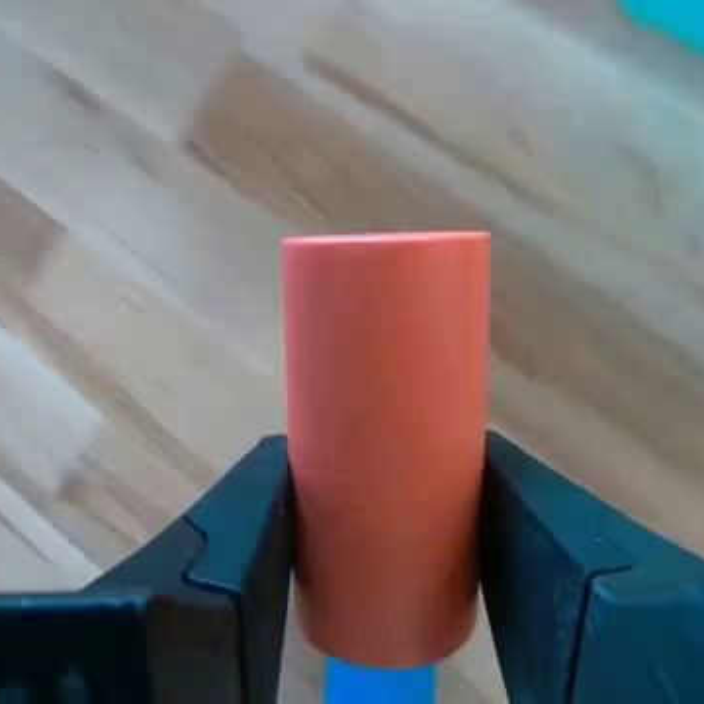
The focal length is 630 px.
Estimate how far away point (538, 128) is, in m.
0.19
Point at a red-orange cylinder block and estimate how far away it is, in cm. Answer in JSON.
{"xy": [388, 292], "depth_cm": 8.1}
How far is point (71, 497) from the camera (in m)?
0.22
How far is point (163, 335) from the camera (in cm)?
21.4
